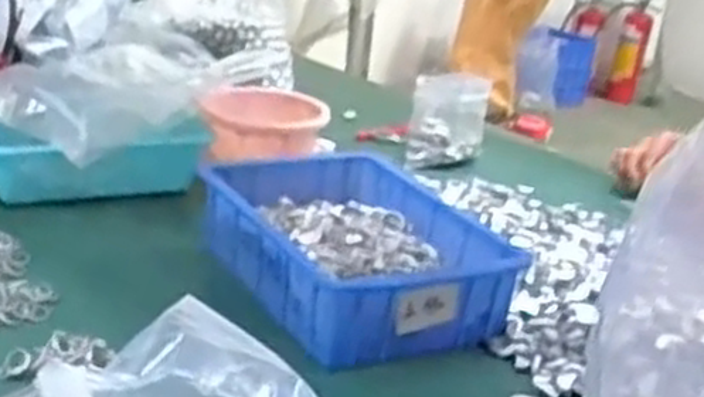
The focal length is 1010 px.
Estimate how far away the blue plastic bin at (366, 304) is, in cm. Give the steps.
Edge pixels: (213, 252), (527, 254)
True size: about 30.0 cm
Size in the image = sqrt((527 - 213)^2 + (254 - 252)^2) = 314 px
Distance from the camera = focal length * true size / size in the image = 1010 * 30.0 / 314 = 96.5 cm
